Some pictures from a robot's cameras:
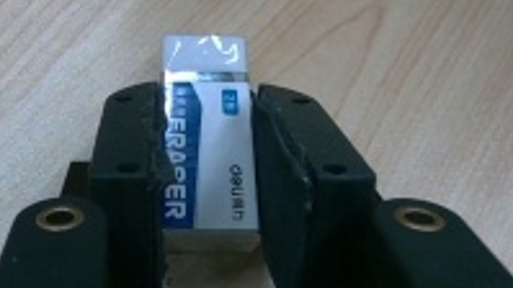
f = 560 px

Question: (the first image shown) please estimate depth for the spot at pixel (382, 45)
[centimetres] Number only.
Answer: 13.6

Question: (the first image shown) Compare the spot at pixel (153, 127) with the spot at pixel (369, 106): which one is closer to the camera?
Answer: spot at pixel (153, 127)

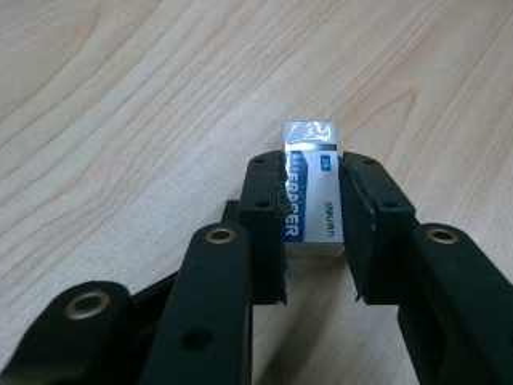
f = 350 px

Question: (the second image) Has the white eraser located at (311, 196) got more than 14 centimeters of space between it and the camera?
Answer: No

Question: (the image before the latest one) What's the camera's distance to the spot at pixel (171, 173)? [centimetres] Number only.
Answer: 8.7

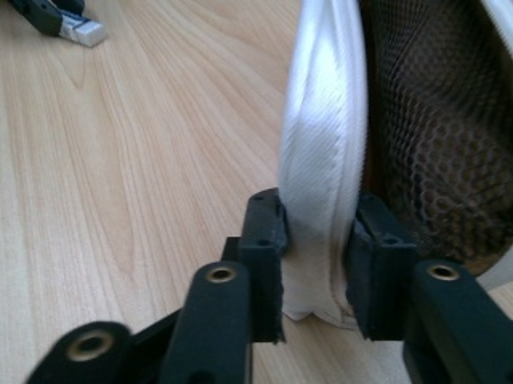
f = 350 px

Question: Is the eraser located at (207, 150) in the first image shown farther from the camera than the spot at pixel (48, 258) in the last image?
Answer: No

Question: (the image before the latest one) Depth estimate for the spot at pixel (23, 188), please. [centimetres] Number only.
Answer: 11.4

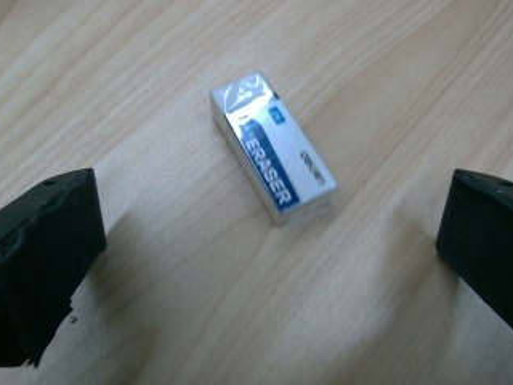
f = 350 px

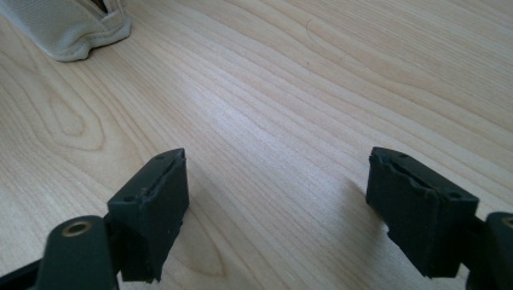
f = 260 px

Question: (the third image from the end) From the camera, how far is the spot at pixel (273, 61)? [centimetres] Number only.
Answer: 26.0

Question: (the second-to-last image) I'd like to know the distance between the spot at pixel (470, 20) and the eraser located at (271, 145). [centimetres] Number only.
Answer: 10.0

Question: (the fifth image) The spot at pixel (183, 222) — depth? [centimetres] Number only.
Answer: 9.9

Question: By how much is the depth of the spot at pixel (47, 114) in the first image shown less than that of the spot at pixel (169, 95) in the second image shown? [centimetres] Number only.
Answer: 2.1

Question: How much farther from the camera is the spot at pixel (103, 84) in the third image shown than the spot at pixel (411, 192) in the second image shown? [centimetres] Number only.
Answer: 12.4

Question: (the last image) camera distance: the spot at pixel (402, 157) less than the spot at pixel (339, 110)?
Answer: Yes

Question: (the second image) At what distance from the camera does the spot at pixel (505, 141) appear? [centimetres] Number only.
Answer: 12.4

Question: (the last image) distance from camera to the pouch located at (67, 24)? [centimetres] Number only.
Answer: 12.8

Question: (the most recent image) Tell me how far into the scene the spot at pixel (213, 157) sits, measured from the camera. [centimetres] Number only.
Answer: 11.5

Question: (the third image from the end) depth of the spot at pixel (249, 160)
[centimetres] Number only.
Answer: 20.1

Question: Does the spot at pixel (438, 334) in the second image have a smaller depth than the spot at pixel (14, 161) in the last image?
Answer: Yes

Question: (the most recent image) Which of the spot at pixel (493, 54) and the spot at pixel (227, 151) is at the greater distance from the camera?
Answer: spot at pixel (493, 54)

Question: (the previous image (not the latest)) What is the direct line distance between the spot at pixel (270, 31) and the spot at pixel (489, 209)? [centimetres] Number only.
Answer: 9.2

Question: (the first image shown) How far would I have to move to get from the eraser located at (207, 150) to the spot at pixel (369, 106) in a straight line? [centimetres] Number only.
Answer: 4.9

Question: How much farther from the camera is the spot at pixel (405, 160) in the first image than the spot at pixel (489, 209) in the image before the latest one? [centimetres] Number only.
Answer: 5.0

